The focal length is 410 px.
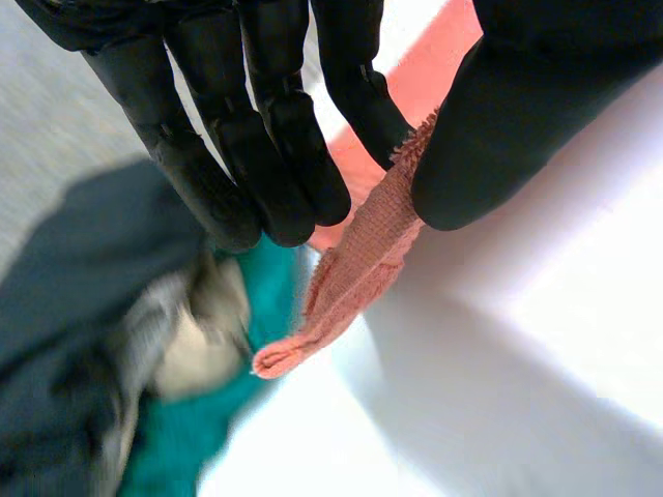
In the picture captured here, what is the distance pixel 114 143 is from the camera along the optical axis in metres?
0.561

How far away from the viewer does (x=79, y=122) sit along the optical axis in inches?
21.04

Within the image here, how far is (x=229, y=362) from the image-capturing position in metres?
0.277

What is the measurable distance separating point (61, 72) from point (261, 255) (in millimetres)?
410

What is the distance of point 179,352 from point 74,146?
16.44 inches

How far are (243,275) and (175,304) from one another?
6.2 centimetres

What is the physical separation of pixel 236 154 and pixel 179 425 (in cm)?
23.1

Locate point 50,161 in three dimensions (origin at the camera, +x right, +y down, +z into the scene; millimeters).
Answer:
(-373, -120, 533)

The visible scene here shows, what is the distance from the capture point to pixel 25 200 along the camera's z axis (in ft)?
1.751

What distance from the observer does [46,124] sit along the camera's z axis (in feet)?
1.703

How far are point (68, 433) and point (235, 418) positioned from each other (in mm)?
101

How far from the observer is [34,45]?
0.490m

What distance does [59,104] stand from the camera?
1.702 feet

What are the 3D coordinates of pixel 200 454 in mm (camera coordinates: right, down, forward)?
(-92, 141, 282)

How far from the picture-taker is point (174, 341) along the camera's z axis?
0.273 metres

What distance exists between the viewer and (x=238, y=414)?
0.287m

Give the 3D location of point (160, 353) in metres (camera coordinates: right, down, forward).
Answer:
(-0.118, 0.070, 0.277)
